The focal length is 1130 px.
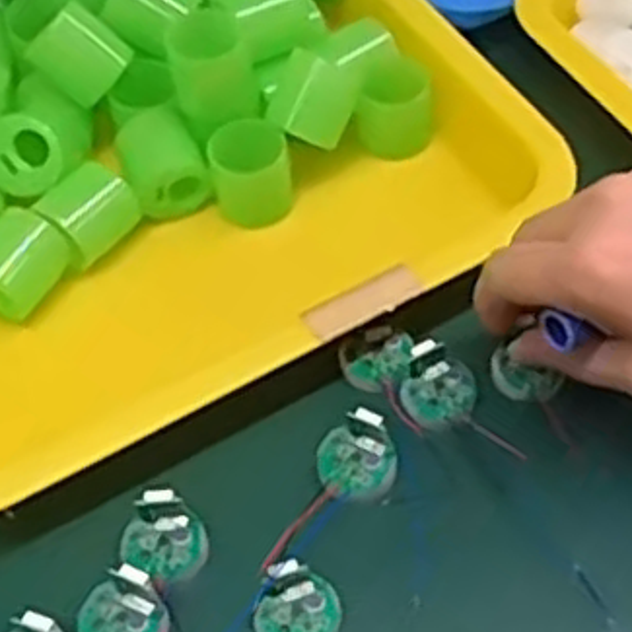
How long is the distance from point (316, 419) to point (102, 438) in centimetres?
7.3

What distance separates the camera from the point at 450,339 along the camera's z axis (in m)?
0.384

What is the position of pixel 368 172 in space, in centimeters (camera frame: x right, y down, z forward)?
(2.1, -5.6, 44.1)

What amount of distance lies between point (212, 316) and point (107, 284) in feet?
0.128

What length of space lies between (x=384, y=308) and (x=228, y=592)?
0.106 m

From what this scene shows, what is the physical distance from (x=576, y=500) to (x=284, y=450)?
100mm

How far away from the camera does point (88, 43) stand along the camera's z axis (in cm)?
42.4

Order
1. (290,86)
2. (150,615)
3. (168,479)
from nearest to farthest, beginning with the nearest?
(150,615) → (168,479) → (290,86)

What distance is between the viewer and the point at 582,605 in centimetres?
33.6

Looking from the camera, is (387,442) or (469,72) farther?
(469,72)

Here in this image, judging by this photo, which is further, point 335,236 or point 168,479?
point 335,236

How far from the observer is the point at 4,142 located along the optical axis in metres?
0.410

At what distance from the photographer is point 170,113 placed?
426 mm

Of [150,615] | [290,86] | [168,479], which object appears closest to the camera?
[150,615]

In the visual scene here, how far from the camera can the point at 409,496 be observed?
36.0 cm

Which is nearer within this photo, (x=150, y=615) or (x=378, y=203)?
(x=150, y=615)

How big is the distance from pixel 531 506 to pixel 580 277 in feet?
0.277

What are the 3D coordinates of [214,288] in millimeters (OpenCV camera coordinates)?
(-37, -10, 425)

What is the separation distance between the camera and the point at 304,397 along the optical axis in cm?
39.0

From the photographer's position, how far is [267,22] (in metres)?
0.421

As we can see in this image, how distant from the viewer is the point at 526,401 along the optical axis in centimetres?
37.6

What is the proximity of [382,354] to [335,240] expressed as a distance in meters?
0.065

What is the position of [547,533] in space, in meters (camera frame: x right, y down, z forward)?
(0.073, 0.069, 0.350)
